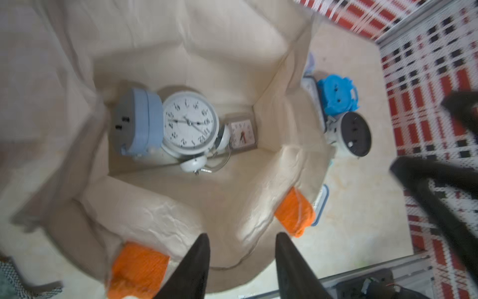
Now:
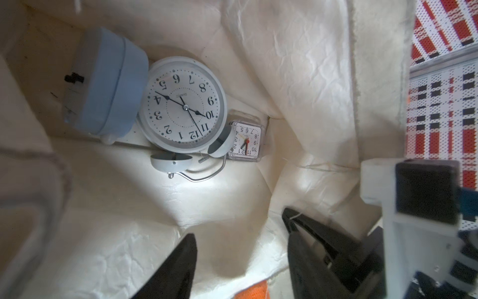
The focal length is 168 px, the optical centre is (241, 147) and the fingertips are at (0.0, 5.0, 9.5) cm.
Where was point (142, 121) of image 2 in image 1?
[166, 144]
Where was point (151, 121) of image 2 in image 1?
[171, 140]
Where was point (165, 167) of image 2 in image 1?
[190, 166]
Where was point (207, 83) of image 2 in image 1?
[197, 102]
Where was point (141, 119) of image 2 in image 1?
[165, 143]
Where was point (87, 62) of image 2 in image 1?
[129, 110]
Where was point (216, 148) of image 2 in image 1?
[219, 142]
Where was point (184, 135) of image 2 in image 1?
[195, 141]
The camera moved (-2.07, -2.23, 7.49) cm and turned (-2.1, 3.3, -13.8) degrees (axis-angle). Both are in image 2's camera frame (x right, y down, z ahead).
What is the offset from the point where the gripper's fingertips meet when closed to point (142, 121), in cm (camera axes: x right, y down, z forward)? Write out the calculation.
In image 1: (166, 144)
Lens distortion: small, but non-square pixels can throw off triangulation
Depth ≈ 18.9 cm
Right of the camera = (x - centre x) × depth / focal length = (142 - 241) × 18.9 / 168 = -11.1 cm
Down from the camera = (y - centre y) × depth / focal length = (121 - 147) × 18.9 / 168 = -2.9 cm
From the fingertips = (right, down, depth) - fingertips = (-11.1, -2.9, 18.9) - (0.0, 5.0, 9.5) = (-11.1, -7.9, 9.4) cm
Between the fingers? no
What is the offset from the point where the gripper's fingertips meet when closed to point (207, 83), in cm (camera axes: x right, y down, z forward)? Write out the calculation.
In image 1: (197, 102)
Lens distortion: small
With the camera's turn undone = (197, 102) rotated by (2.1, -3.3, 13.8) degrees = (199, 84)
Parallax in x = 199 - 207 = -8 px, too small to triangulate
Depth ≈ 22.1 cm
Right of the camera ≈ -4.5 cm
Down from the camera ≈ -7.9 cm
From the fingertips = (right, down, depth) - fingertips = (-4.5, -7.9, 22.1) - (0.0, 5.0, 9.5) = (-4.5, -12.9, 12.6) cm
Between the fingers? no
